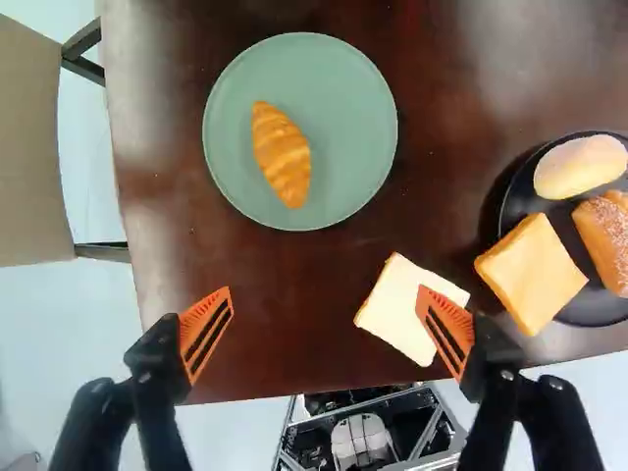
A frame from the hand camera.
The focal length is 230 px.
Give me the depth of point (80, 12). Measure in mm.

1067

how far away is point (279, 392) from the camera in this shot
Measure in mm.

334

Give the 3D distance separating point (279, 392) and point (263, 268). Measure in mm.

181

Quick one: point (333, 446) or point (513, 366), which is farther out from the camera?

point (333, 446)

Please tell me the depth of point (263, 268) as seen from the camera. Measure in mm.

327

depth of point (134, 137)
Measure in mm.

328

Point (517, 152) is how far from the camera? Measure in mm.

302

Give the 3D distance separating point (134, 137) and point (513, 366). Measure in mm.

468

